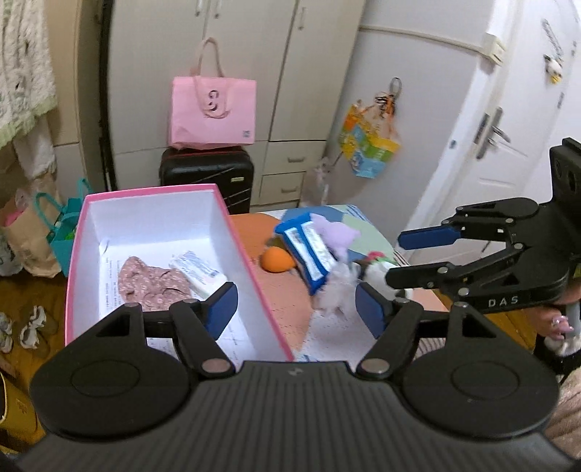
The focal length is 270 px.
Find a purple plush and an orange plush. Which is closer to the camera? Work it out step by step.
Purple plush: at (337, 236), depth ≈ 48.8 cm
Orange plush: at (275, 259), depth ≈ 42.0 cm
Comparison: 42.0 < 48.8
Answer: orange plush
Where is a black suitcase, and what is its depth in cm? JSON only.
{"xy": [228, 167], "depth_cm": 96.2}
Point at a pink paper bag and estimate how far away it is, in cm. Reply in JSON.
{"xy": [212, 110], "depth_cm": 89.2}
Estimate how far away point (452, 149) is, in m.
0.803
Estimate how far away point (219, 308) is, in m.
0.122
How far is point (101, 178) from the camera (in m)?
1.107
